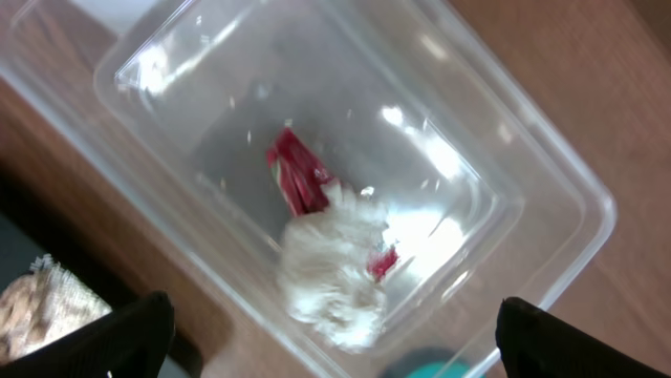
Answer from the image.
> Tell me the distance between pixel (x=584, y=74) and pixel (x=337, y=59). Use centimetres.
21.6 cm
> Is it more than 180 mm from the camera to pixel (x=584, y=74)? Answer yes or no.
yes
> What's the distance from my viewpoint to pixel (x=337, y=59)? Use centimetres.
27.3 cm
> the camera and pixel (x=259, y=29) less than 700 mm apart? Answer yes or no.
yes
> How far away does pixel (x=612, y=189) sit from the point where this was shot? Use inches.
11.8 in
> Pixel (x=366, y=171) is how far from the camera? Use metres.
0.280 m
